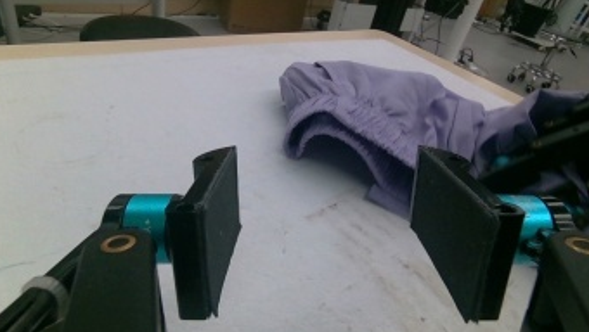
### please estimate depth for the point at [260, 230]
Approximately 7.9 inches.

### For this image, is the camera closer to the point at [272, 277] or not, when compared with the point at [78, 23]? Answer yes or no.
Yes

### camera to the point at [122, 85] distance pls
About 11.5 inches from the camera.

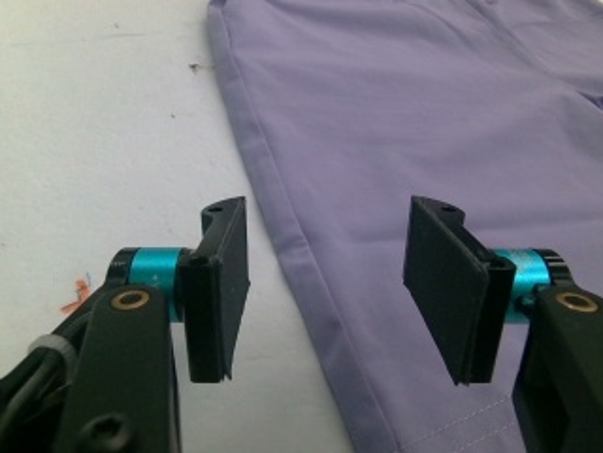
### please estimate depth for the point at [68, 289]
Approximately 4.8 inches.

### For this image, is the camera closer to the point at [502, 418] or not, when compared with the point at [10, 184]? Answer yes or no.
Yes

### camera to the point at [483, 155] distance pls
About 8.1 inches from the camera.

